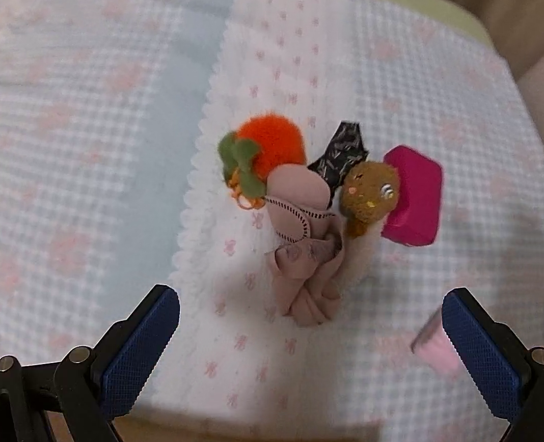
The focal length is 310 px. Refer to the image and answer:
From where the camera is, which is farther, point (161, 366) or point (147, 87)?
point (147, 87)

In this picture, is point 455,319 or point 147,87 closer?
point 455,319

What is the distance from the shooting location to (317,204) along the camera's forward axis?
25.7 cm

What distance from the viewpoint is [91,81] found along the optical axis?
1.053ft

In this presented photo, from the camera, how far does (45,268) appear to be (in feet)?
0.863

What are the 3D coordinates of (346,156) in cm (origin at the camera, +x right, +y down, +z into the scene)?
(7.0, -6.2, 29.2)

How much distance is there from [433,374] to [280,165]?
0.263m

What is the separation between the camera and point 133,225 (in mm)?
288

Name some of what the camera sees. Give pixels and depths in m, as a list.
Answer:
- brown round plush [370,189]: 0.269 m
- orange pom-pom [271,145]: 0.269 m
- magenta pouch [413,201]: 0.279 m
- dark patterned cloth [342,153]: 0.293 m
- checked bedspread [57,143]: 0.297 m

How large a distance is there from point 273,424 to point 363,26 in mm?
515

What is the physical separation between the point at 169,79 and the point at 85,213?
178 millimetres

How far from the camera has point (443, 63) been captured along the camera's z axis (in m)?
0.394

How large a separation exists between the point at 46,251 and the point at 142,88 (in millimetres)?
211

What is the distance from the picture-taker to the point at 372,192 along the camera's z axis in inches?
10.55

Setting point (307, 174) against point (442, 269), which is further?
point (442, 269)

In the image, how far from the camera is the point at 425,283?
0.300 meters

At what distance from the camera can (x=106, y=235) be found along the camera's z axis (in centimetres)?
28.2

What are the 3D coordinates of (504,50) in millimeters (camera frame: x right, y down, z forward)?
(537, -404, 513)
